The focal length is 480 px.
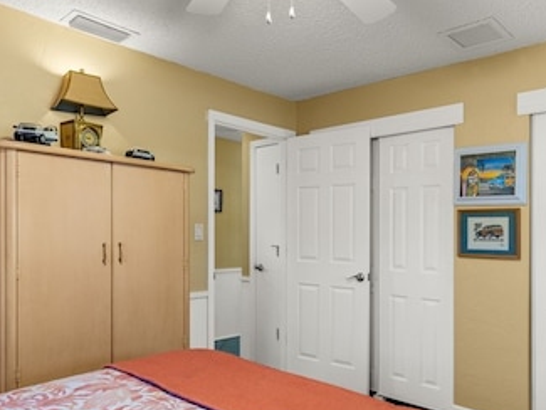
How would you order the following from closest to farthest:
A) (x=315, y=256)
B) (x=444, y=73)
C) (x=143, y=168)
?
1. (x=143, y=168)
2. (x=444, y=73)
3. (x=315, y=256)

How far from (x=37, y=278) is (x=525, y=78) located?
289 centimetres

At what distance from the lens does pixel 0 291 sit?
2178 millimetres

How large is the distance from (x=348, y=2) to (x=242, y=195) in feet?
11.9

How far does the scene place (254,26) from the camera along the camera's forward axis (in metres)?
2.72

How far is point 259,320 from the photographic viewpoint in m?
4.35

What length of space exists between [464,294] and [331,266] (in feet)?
3.46

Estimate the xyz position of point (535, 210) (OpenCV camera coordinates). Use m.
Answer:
(1.59, 0.04, 2.75)

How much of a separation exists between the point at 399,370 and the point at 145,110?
2513mm

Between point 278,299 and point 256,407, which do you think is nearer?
point 256,407

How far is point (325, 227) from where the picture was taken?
3.75m

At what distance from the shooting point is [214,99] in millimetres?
3559

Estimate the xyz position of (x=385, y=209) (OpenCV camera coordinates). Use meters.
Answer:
(0.85, 0.04, 3.51)

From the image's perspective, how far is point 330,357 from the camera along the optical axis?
11.9ft

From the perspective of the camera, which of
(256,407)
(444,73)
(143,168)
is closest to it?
(256,407)

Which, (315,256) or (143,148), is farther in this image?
(315,256)

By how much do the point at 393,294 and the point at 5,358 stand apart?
243cm

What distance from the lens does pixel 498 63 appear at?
2.96m

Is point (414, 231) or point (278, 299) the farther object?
point (278, 299)

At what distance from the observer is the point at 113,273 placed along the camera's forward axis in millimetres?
2557

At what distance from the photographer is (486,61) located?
9.88 ft

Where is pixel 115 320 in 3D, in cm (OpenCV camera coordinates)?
(-82, 61, 254)

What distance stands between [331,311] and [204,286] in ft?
3.37
